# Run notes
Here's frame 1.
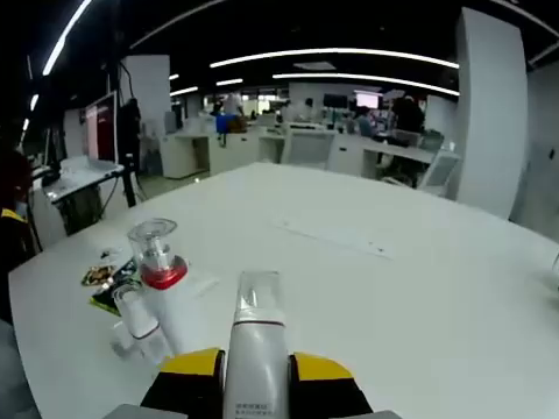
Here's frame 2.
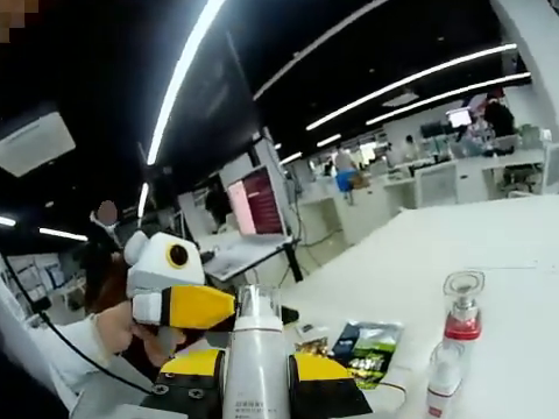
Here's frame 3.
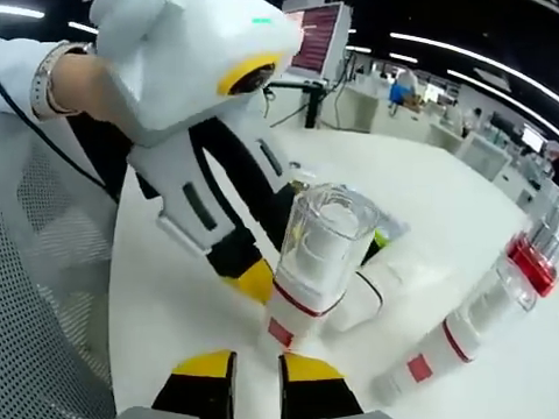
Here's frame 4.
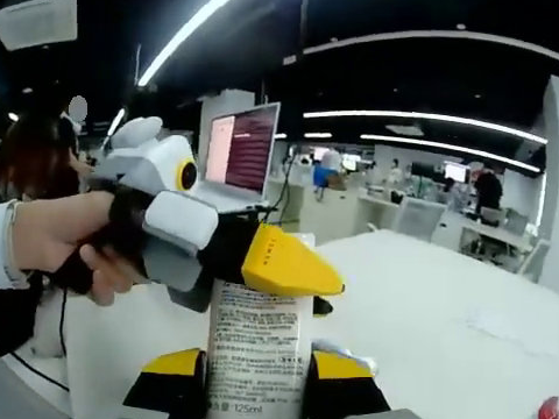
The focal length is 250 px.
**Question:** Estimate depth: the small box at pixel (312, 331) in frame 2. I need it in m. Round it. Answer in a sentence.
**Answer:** The small box at pixel (312, 331) in frame 2 is at a depth of 0.5 m.

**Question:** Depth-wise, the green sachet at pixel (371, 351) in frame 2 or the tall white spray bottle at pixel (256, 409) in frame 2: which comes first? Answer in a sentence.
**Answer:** The green sachet at pixel (371, 351) in frame 2 and the tall white spray bottle at pixel (256, 409) in frame 2 differ in depth, and the closer of them is the tall white spray bottle.

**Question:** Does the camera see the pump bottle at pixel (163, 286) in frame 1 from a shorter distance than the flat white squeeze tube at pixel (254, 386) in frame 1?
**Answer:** no

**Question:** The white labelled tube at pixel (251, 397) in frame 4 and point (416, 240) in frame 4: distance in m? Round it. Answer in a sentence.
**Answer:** Measured point to point, the white labelled tube at pixel (251, 397) in frame 4 and point (416, 240) in frame 4 are 1.0 m apart.

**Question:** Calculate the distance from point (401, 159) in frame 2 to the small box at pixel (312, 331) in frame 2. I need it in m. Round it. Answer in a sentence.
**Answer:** Point (401, 159) in frame 2 and the small box at pixel (312, 331) in frame 2 sit about 5.5 m from each other.

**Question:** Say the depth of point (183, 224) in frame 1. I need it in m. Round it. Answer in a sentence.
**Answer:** Looking through the camera, point (183, 224) in frame 1 is about 0.6 m away.

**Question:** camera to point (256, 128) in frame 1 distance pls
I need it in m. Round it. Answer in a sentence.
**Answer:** Relative to the camera, point (256, 128) in frame 1 sits at a depth of 3.1 m.

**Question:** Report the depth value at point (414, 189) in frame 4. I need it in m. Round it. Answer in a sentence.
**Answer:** The camera is separated from point (414, 189) in frame 4 by 4.6 m.

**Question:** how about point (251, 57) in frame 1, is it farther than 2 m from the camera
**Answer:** yes

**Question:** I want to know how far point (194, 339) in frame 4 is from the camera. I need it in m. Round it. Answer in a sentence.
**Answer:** The distance between the camera and point (194, 339) in frame 4 comes out to 0.3 m.

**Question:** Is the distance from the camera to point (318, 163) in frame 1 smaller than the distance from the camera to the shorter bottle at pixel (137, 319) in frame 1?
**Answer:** no

